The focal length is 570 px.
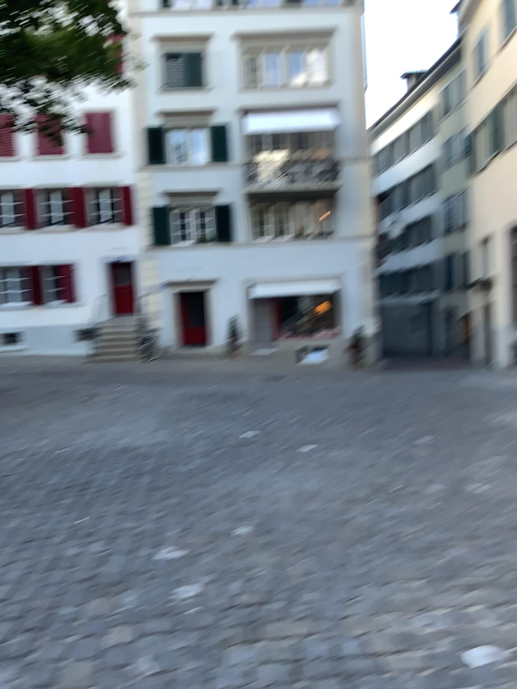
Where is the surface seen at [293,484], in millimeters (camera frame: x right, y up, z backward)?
(275, -1122, -4336)

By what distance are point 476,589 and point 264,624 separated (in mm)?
1035

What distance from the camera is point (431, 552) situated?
3.08 m

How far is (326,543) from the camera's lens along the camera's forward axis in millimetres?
3229

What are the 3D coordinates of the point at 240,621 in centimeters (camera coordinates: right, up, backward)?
(-7, -120, -241)

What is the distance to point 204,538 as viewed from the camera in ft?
10.9

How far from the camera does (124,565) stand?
2984 millimetres

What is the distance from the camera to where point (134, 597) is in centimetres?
265

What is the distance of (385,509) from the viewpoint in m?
3.80

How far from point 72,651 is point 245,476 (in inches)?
92.4

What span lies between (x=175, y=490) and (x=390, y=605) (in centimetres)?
205

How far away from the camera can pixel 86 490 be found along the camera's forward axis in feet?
13.8

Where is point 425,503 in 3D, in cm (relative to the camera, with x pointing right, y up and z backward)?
(114, -113, -386)

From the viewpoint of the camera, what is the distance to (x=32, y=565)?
9.88 feet

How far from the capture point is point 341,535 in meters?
3.34
